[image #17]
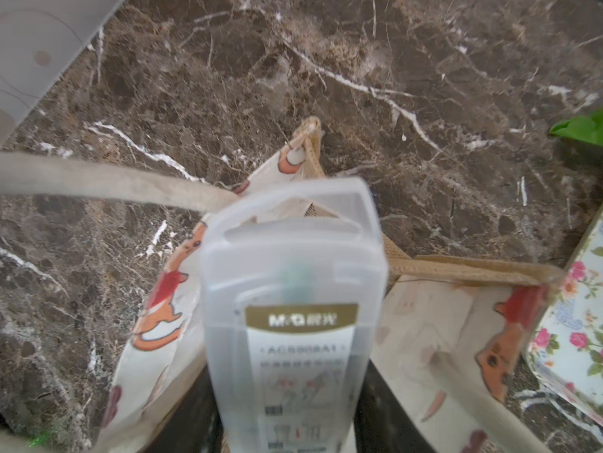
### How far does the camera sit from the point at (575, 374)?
23 cm

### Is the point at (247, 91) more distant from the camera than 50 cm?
No

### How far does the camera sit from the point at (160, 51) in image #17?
29 cm

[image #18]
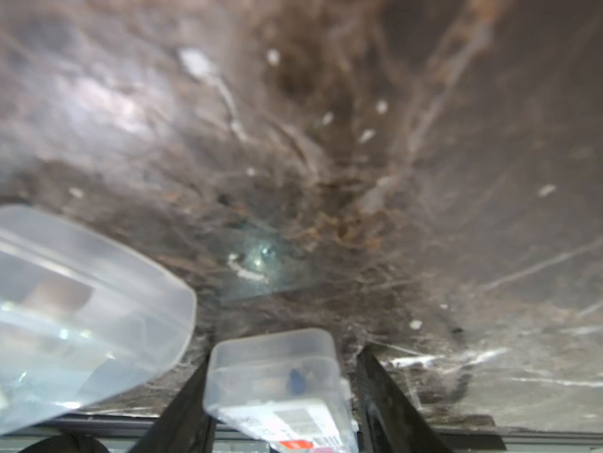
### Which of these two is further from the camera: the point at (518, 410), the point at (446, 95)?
The point at (518, 410)

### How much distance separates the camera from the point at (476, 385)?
13 cm

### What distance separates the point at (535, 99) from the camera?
4 cm

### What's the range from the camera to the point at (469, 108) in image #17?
26 cm

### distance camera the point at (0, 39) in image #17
27 cm

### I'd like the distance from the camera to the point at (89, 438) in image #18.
16 cm

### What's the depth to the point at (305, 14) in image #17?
28 cm

